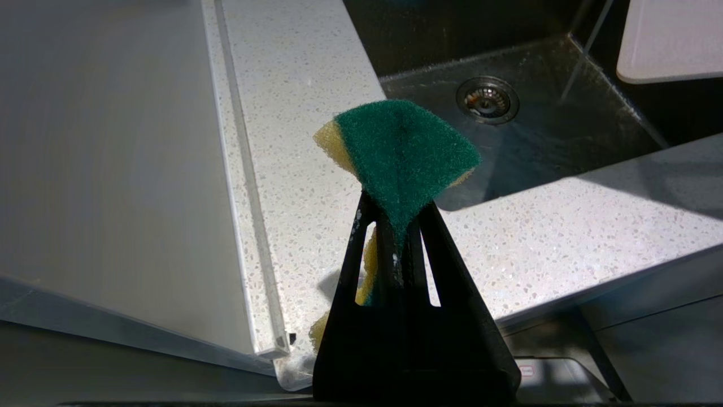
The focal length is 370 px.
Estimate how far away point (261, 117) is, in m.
0.394
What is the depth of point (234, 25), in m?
0.466
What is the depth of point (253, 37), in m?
0.454
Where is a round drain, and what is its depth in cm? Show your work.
Position in the image: (488, 102)
Opposite edges: (456, 100), (518, 100)
Size in the image = 518 - 456 = 62 px
Real size ≈ 11.6 cm
Depth = focal length * real size / size in the image = 370 * 11.6 / 62 = 69.2 cm
